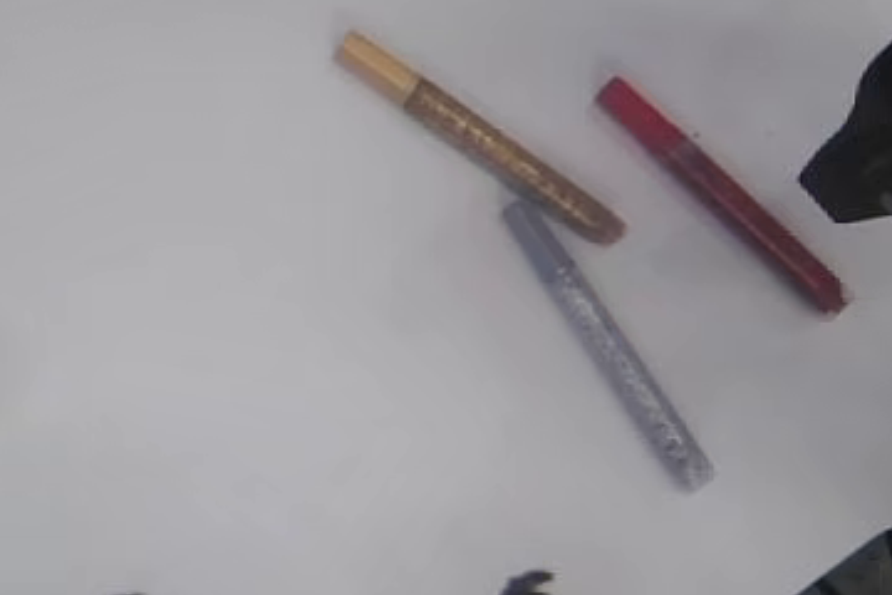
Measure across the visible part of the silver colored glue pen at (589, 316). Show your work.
Physical size ≈ 12.9 cm
Endpoints: (512, 201), (700, 484)
Size in the image = sqrt((700 - 512)^2 + (484 - 201)^2) = 340 px
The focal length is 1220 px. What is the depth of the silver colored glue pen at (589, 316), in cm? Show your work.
Depth = focal length * physical size / size in the image = 1220 * 12.9 / 340 = 46.3 cm
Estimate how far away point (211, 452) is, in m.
0.434
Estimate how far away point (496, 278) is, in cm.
46.3
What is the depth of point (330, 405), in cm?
44.5
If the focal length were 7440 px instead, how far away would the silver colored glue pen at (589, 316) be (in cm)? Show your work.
Depth = focal length * physical size / size in the image = 7440 * 12.9 / 340 = 282.3 cm
